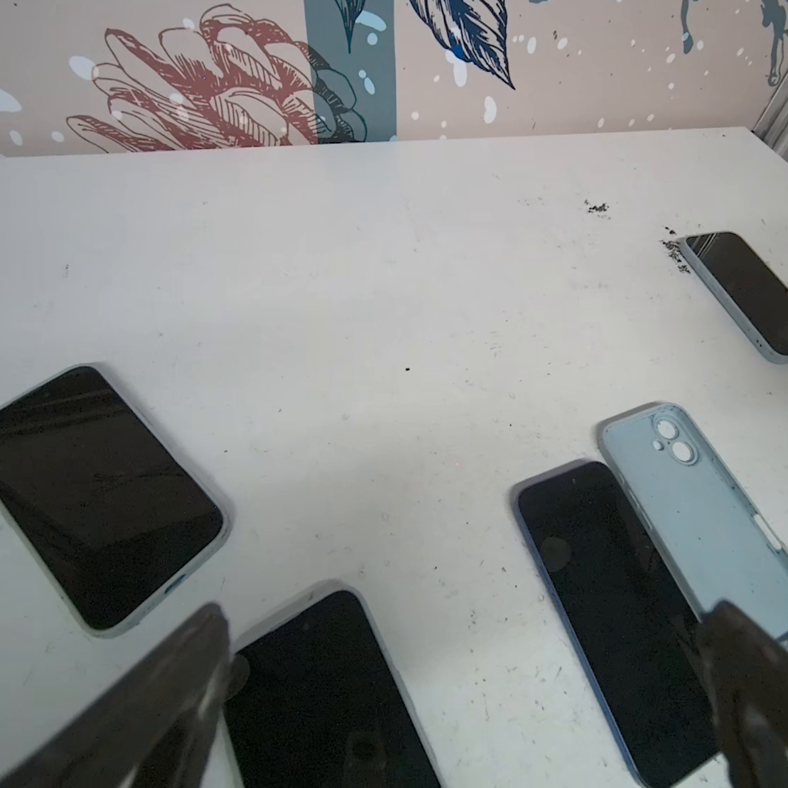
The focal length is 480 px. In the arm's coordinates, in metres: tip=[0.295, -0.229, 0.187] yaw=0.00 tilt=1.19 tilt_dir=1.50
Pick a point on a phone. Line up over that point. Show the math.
Phone: pixel (117, 519)
Going straight down, the gripper lands at: (402, 723)
Offset right in the image ≈ -0.155 m
Offset up in the image ≈ 0.080 m
Image right, in the arm's axes = (cos(yaw), sin(yaw)) = (cos(0.00), sin(0.00)) = (1.000, 0.000)
Image up, in the arm's axes = (-sin(yaw), cos(yaw)) = (0.000, 1.000)
Move = offset right × image right + offset up × image up = -0.155 × (1.000, 0.000) + 0.080 × (0.000, 1.000) = (-0.155, 0.080) m
Goal = tip + move = (0.295, -0.229) + (-0.155, 0.080) = (0.140, -0.149) m
Distance to move = √((-0.155)² + 0.080²) = 0.174 m
Lined up before moving (within 0.02 m)? 0.174 ≥ 0.02, so no
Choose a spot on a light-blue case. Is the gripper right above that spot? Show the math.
Light-blue case: pixel (714, 537)
Going straight down, the gripper lands at: (402, 723)
Offset right in the image ≈ 0.193 m
Offset up in the image ≈ 0.093 m
Image right, in the arm's axes = (cos(yaw), sin(yaw)) = (cos(0.00), sin(0.00)) = (1.000, 0.000)
Image up, in the arm's axes = (-sin(yaw), cos(yaw)) = (0.000, 1.000)
Move = offset right × image right + offset up × image up = 0.193 × (1.000, 0.000) + 0.093 × (0.000, 1.000) = (0.193, 0.093) m
Goal = tip + move = (0.295, -0.229) + (0.193, 0.093) = (0.488, -0.136) m
Distance to move = √(0.193² + 0.093²) = 0.214 m
Lined up (within 0.02 m)? 0.214 ≥ 0.02, so no
